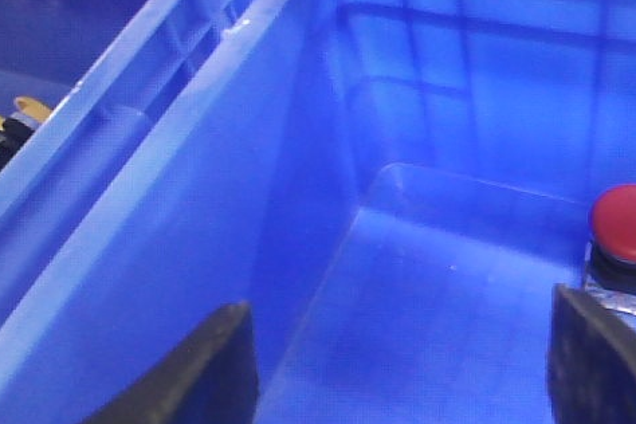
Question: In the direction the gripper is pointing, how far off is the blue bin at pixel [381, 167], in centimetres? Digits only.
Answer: 27.5

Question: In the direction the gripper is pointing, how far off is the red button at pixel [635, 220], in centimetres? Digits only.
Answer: 15.4

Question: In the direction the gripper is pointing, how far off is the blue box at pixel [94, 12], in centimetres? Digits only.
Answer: 31.4

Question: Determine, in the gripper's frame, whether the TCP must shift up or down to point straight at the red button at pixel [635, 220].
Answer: down

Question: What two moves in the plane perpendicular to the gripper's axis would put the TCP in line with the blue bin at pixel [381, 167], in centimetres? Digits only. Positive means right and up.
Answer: [-0.6, -7.0]

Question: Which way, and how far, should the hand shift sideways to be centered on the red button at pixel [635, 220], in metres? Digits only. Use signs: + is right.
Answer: 0.103

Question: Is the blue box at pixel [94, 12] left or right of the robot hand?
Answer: left

